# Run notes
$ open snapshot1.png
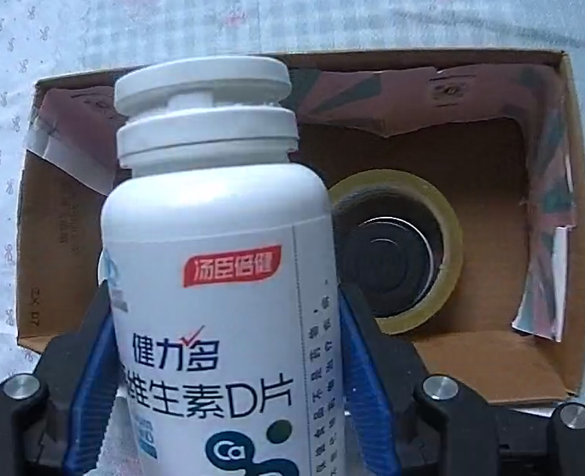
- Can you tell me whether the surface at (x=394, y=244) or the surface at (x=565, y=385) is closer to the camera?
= surface at (x=565, y=385)
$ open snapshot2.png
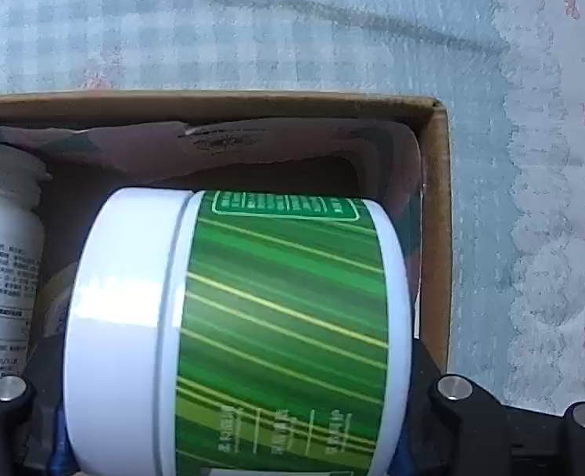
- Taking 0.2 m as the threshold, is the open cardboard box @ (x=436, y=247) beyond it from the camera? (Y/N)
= N
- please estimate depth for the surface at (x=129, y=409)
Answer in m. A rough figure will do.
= 0.07
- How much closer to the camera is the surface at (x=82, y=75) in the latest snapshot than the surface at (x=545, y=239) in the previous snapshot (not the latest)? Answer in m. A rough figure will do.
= 0.04
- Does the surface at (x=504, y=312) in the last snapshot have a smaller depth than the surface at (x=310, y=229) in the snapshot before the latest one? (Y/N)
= N
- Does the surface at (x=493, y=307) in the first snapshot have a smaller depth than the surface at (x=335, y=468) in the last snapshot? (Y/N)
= N
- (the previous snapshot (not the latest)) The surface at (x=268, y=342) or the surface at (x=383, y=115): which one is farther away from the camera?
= surface at (x=383, y=115)
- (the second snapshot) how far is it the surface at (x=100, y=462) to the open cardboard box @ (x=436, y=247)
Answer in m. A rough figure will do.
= 0.09
